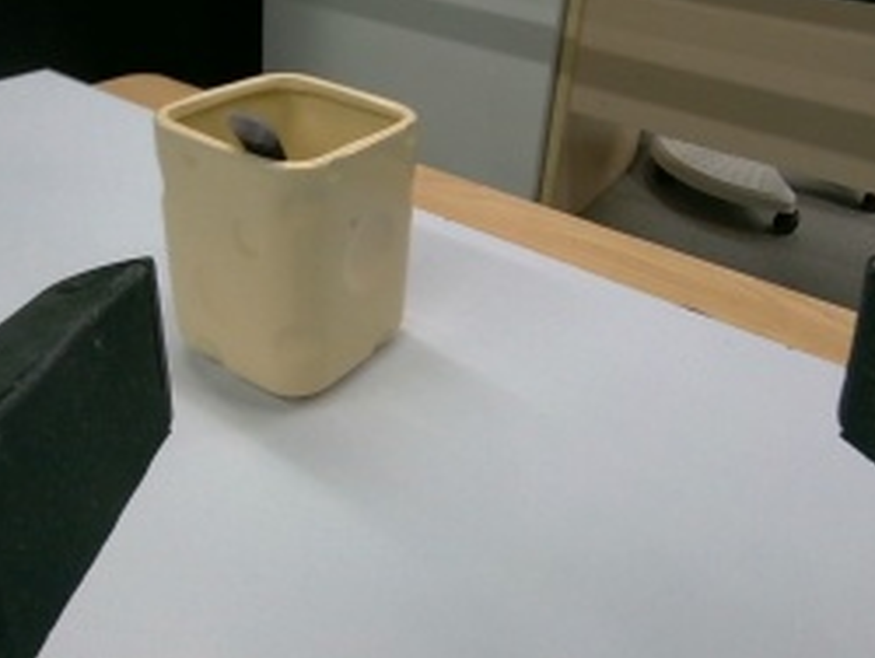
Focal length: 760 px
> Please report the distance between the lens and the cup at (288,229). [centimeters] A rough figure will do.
About 26 centimeters.
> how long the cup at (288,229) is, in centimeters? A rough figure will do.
About 14 centimeters.
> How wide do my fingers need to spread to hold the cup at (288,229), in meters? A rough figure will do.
About 0.10 meters.
